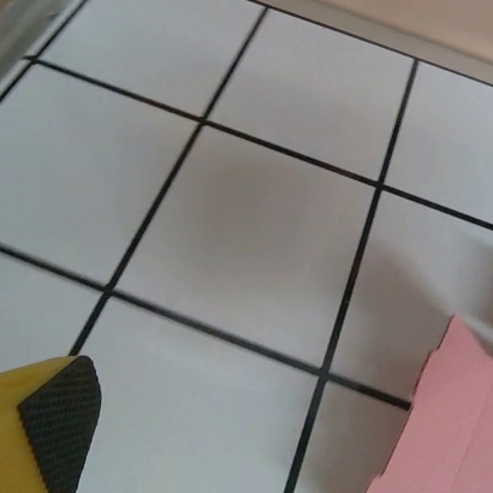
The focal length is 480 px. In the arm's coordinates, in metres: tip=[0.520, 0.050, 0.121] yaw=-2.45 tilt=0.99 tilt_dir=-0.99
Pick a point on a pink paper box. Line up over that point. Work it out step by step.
Pink paper box: at (452, 450)
Where the gripper would land: (253, 430)
Gap right in the image ~ 0.079 m
Gap up in the image ~ -0.007 m
Image right, in the arm's axes = (cos(yaw), sin(yaw)) = (cos(-2.45), sin(-2.45)) = (-0.770, -0.638)
Image up, in the arm's axes = (-sin(yaw), cos(yaw)) = (0.638, -0.770)
Move = gap right * image right + gap up * image up = 0.079 * (-0.770, -0.638) + (-0.007) * (0.638, -0.770) = (-0.065, -0.045) m
New position = tip + move = (0.520, 0.050) + (-0.065, -0.045) = (0.455, 0.005) m
Length of the move = sqrt((-0.065)**2 + (-0.045)**2) = 0.079 m
Already lined up (within 0.02 m)? 0.079 >= 0.02, so no
